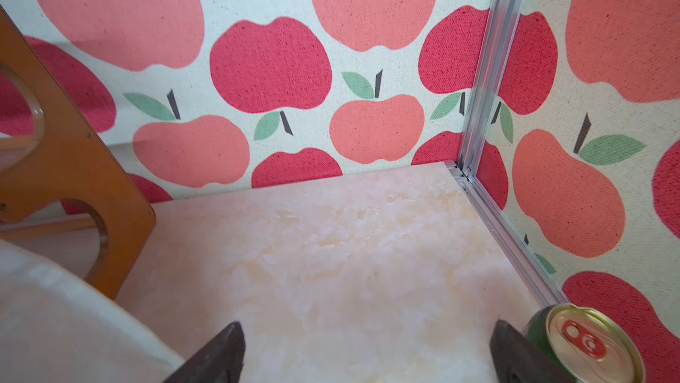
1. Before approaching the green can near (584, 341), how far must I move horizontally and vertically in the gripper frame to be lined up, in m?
0.150 metres right, 0.075 metres down
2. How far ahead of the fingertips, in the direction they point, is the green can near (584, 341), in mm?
~52 millimetres
